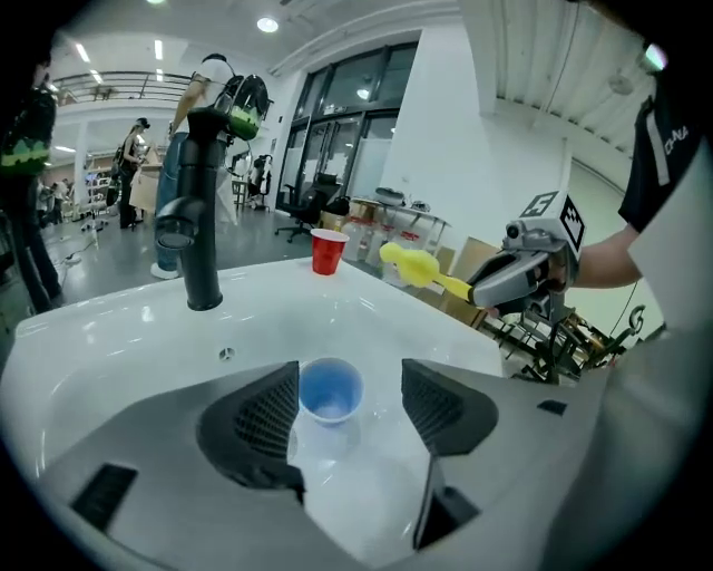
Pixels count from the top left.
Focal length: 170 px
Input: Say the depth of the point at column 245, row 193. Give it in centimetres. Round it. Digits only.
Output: 375
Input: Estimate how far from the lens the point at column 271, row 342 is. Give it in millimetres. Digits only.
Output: 182
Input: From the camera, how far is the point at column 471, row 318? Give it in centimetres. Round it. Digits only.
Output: 171
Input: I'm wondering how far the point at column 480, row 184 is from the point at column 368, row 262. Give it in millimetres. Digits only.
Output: 1745
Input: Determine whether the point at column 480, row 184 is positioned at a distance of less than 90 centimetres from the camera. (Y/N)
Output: N
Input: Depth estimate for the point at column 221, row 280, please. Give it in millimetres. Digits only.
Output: 217
